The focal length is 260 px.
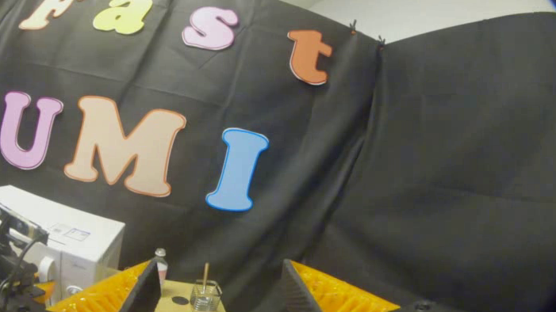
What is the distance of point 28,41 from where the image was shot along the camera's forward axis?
50.3 cm

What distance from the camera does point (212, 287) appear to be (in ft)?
2.274

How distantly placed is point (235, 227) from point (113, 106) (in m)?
0.632

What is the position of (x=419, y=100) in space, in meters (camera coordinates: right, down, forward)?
(0.500, -0.211, 0.755)

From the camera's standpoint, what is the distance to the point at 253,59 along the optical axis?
0.834 meters

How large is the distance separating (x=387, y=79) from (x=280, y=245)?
0.849 metres

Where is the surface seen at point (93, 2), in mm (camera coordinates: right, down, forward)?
(-678, -712, 611)

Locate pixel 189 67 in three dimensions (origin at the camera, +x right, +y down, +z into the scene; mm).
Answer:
(-286, -342, 763)

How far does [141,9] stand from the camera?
692 mm

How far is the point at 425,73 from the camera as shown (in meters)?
0.744

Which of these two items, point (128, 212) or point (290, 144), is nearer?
point (128, 212)

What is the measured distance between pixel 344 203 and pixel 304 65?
23.44 inches

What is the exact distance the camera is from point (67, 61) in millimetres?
595

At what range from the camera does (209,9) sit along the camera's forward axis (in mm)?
779

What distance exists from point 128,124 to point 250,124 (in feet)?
1.328

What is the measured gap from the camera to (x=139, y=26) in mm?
693

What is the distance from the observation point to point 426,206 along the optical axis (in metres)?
0.630

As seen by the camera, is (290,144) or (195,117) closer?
(195,117)

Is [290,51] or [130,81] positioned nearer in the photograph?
[130,81]

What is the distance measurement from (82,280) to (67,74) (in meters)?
0.758

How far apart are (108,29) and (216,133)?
0.613 metres
